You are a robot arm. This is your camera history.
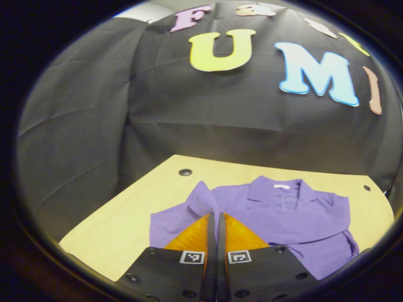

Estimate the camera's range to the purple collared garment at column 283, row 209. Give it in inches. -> Roughly 11 inches.
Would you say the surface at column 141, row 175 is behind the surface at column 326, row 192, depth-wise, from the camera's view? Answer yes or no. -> Yes.
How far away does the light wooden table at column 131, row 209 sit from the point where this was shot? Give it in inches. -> Roughly 13 inches.
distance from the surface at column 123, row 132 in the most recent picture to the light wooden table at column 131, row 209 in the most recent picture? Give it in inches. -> Roughly 29 inches.
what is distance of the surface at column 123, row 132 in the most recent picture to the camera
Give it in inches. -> Roughly 34 inches.
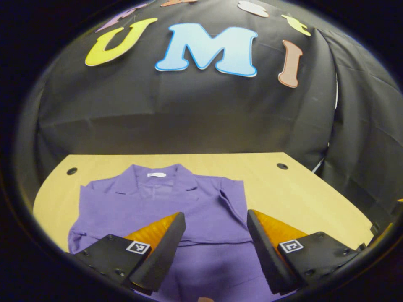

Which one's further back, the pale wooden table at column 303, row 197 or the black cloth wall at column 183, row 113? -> The black cloth wall.
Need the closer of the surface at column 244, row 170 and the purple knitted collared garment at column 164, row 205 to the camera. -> The purple knitted collared garment at column 164, row 205.
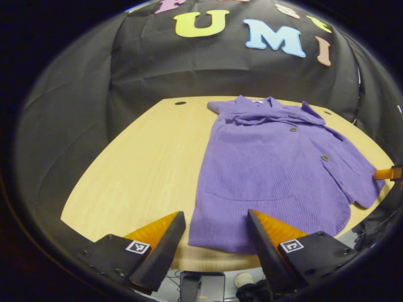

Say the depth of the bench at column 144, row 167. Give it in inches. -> Roughly 10 inches.
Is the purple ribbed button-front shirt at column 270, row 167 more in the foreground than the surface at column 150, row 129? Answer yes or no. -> Yes.
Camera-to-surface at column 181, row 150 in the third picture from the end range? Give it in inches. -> Roughly 29 inches.
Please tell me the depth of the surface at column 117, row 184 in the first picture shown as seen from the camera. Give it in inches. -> Roughly 34 inches.
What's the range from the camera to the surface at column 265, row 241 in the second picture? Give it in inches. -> Roughly 3 inches.
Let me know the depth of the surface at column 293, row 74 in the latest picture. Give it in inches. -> Roughly 22 inches.
